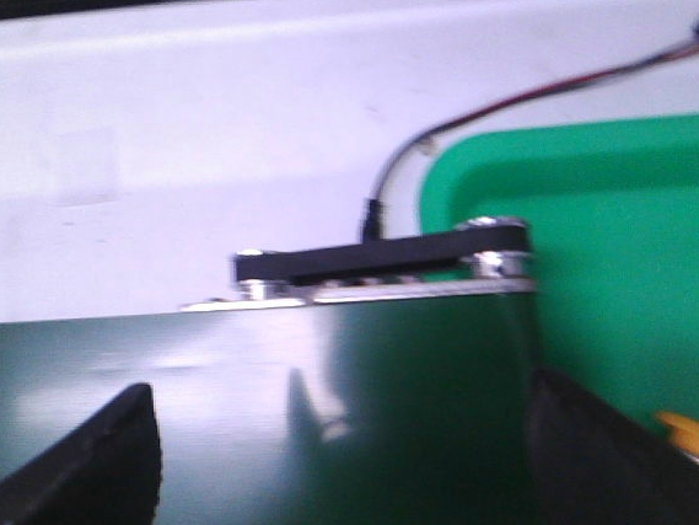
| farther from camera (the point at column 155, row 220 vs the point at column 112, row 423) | The point at column 155, row 220 |
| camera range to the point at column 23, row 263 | 281 mm |
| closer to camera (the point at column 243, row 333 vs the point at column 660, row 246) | The point at column 243, row 333 |
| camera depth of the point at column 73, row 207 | 289 mm |
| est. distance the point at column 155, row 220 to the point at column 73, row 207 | 41 mm |
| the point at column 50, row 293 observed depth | 277 mm |
